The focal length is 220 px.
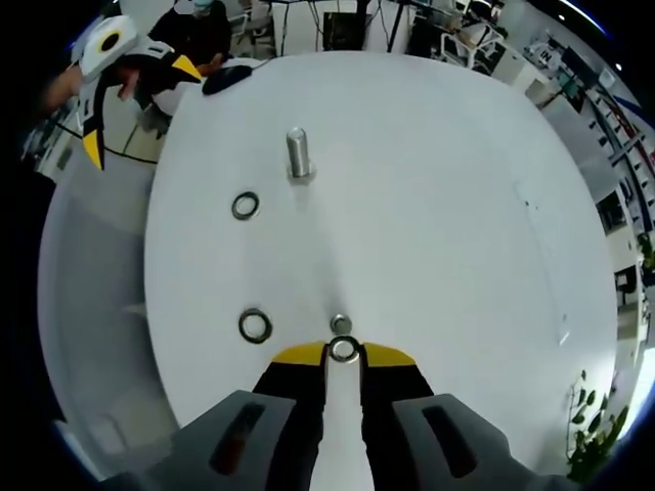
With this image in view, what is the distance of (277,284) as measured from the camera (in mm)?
203

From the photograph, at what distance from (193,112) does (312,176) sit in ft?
0.976

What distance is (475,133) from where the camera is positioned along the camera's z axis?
0.293 metres

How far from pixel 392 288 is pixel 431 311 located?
4.9 centimetres

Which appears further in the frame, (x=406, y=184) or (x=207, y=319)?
(x=406, y=184)

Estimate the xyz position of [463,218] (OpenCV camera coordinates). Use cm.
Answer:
(16.0, -4.0, 23.5)

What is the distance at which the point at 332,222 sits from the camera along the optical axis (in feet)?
0.736

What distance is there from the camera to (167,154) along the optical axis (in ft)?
0.818

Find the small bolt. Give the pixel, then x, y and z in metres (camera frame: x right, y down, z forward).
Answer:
(340, 325), at (0.005, 0.070, 0.192)

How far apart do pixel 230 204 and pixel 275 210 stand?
57mm

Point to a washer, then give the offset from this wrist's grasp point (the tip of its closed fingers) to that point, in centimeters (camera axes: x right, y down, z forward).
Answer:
(344, 348), offset (0.2, -0.4, -0.6)

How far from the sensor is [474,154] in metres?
0.273

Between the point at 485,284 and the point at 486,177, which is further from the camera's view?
the point at 486,177

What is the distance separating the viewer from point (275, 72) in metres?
0.317

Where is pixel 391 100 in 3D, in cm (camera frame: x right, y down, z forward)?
(9.6, -25.5, 29.7)

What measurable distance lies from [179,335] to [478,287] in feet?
1.123

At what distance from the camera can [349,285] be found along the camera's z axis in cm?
20.6

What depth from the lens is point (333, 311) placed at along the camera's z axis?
0.199m

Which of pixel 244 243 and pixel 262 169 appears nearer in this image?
pixel 244 243
